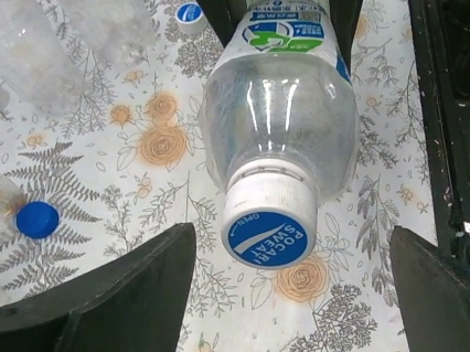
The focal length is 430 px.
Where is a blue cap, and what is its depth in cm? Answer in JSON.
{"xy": [36, 219], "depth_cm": 35.3}
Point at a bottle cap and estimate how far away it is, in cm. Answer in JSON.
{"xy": [191, 19], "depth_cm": 43.2}
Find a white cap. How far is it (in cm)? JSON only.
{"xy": [269, 217], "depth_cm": 12.6}
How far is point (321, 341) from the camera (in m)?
0.32
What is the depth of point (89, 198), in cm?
37.0
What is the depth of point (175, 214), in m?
0.36
